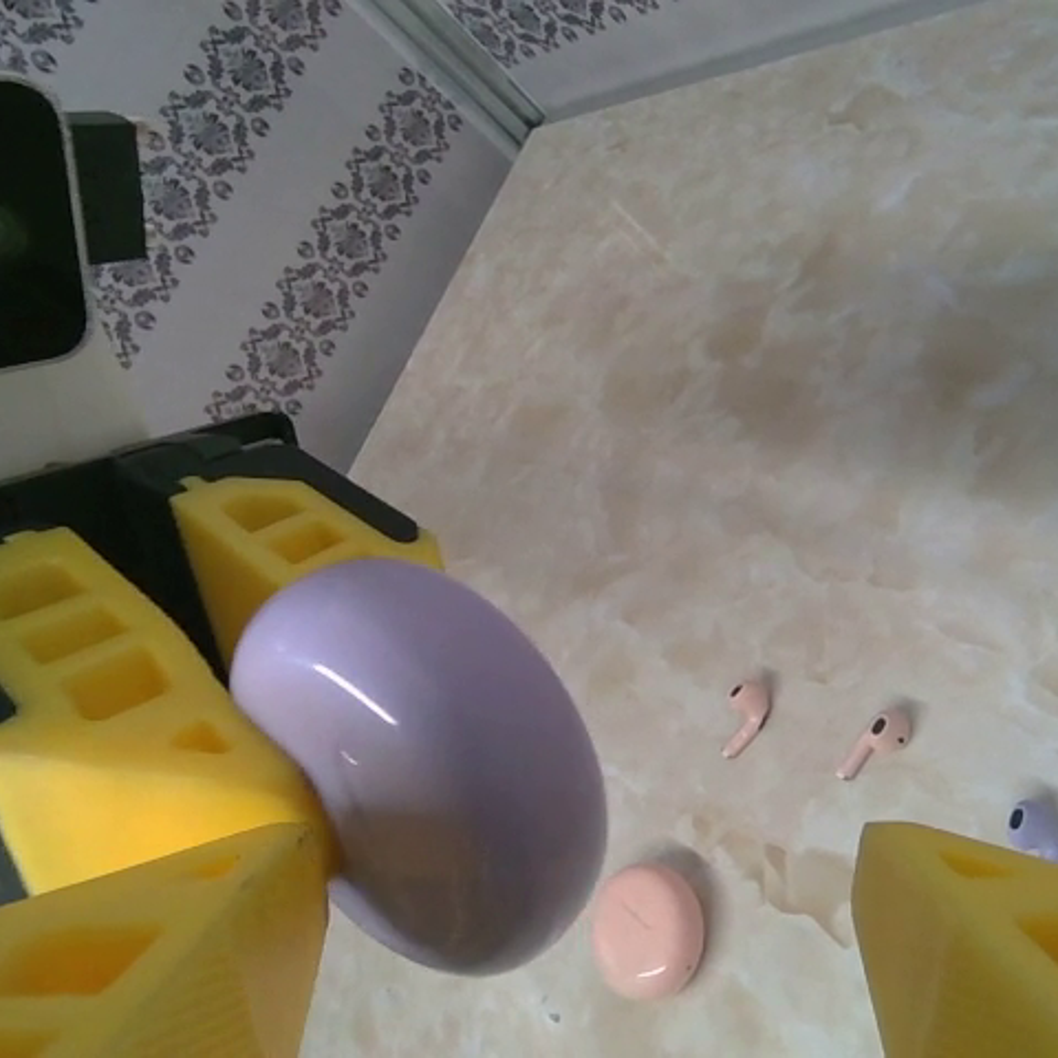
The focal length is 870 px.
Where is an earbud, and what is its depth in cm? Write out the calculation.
Position in the image: (887, 732)
Endpoints: (842, 778), (905, 715)
Size in pixels = √((905 − 842)² + (778 − 715)²) = 89 px
Physical size ≈ 3.3 cm
Depth = focal length × physical size ÷ size in pixels = 870 × 3.3 ÷ 89 = 32.3 cm
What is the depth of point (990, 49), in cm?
42.3
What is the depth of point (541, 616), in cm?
47.2
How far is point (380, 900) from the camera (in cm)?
9.5
